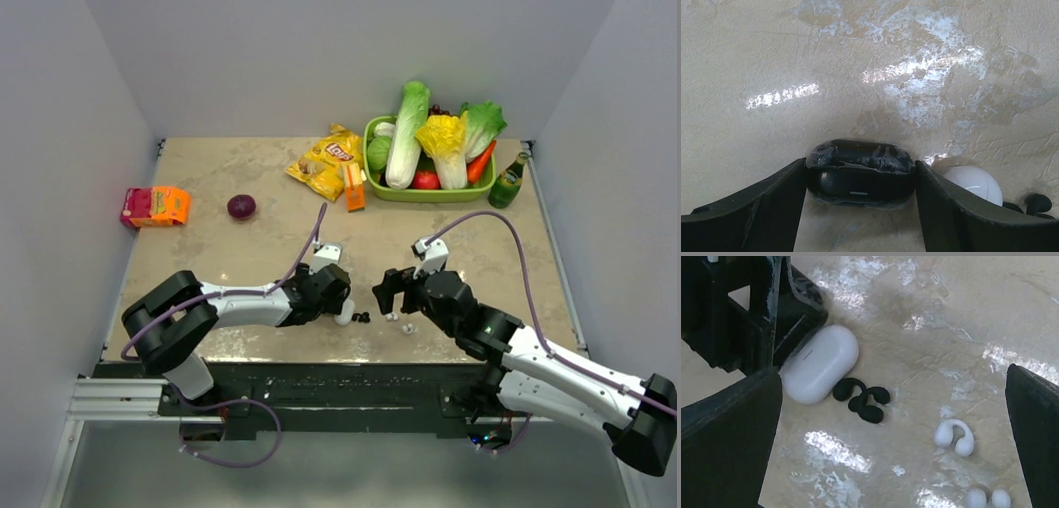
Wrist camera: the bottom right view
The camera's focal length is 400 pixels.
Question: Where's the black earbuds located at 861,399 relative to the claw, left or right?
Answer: left

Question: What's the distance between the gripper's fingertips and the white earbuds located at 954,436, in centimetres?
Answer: 14.3

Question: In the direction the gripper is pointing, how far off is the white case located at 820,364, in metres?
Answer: 0.083

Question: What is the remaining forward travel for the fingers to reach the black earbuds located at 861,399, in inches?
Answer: 2.5

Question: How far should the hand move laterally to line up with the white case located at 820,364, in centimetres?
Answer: 5.4 left

